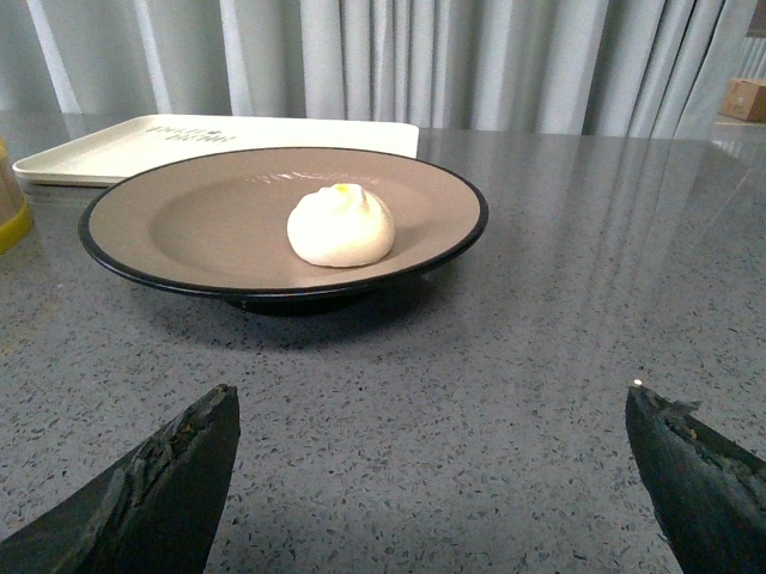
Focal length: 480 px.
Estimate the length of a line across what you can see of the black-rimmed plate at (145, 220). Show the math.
True size ~ 19.6 cm
Edges: (79, 232), (482, 232)
Apparent size = 482 - 79 = 403 px
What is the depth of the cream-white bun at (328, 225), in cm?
26.0
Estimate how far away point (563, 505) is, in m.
0.163
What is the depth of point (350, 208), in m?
0.248
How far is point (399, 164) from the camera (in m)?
0.349
